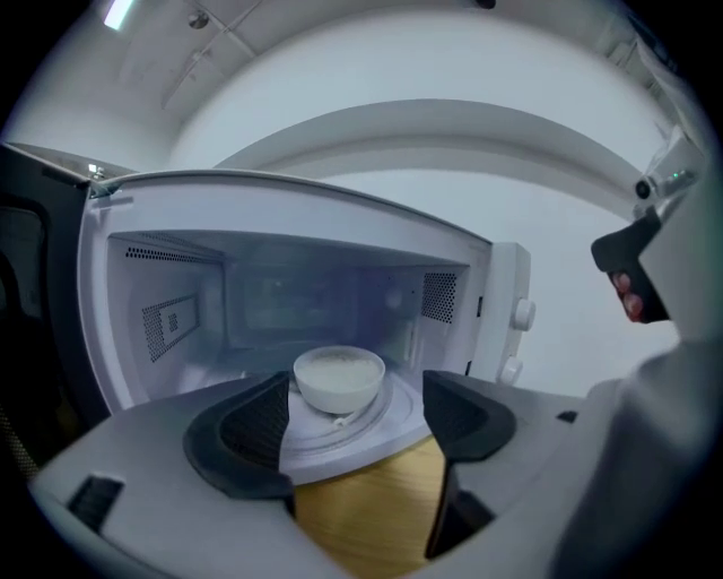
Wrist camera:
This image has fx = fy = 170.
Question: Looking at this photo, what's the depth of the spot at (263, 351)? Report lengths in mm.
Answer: Around 292 mm

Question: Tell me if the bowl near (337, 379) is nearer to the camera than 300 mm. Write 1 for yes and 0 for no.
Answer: 1

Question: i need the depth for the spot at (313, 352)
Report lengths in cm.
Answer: Around 21 cm

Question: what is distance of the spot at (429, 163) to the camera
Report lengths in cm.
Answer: Around 49 cm

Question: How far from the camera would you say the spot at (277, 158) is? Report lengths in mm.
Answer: Around 660 mm

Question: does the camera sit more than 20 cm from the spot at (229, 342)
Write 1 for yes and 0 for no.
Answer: 1

